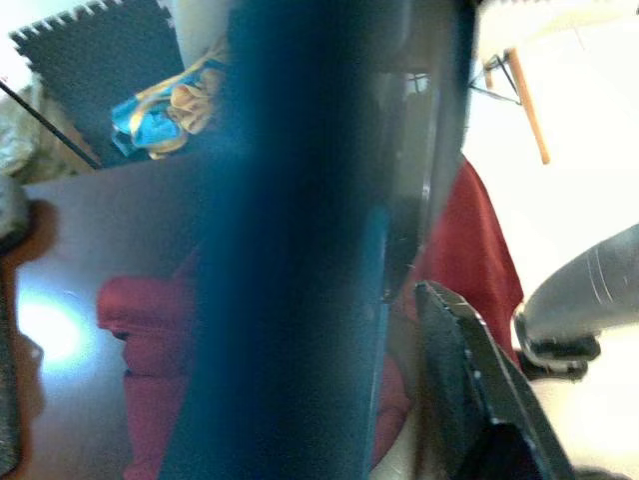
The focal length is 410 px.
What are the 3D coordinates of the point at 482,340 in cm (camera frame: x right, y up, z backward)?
(3.3, -2.0, -8.1)

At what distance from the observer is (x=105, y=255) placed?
0.39 metres

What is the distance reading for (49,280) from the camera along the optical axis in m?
0.39

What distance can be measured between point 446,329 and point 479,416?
22mm

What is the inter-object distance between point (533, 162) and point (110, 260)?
40.25 inches

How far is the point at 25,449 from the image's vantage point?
1.000 feet

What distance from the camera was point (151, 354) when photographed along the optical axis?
0.26 meters

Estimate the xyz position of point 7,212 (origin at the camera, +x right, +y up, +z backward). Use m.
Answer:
(-0.329, 0.028, -0.418)

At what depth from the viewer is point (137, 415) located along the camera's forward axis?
25.3 centimetres

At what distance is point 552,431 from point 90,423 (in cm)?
33.3

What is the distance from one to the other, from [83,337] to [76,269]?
0.08m

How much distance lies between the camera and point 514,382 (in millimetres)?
74

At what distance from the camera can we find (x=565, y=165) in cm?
100.4

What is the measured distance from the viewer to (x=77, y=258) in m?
0.39

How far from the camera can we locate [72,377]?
0.33m

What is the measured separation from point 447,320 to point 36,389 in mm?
370

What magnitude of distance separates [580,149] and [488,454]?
1169 millimetres

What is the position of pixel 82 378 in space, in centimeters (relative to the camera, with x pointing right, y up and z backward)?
(-19.3, -11.3, -32.2)

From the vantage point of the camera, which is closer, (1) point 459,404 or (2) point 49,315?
(1) point 459,404
